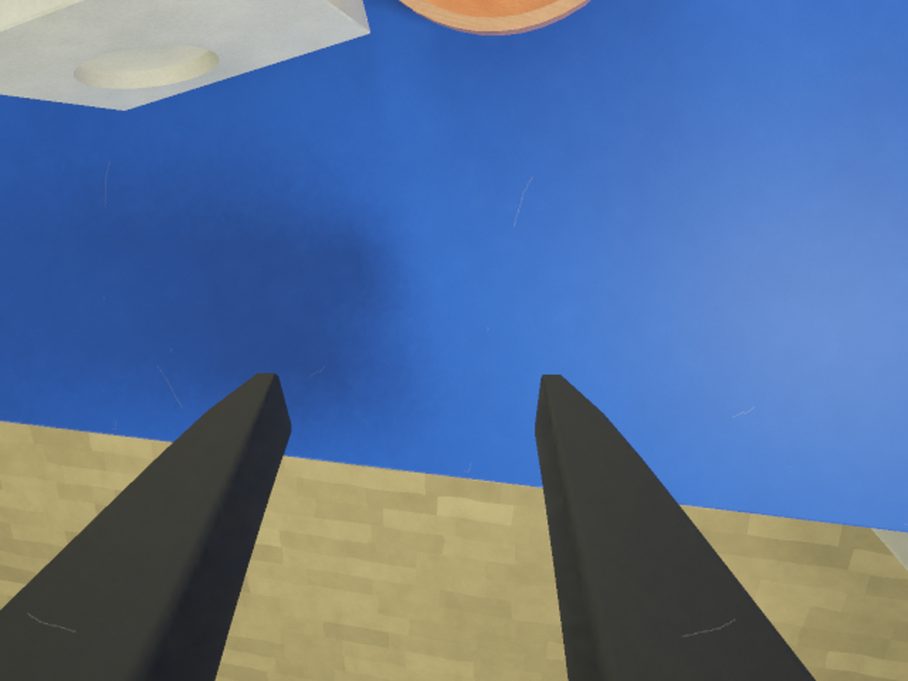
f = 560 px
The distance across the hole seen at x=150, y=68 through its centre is 4 cm.
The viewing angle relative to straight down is 20°.
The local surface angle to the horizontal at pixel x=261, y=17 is 90°.
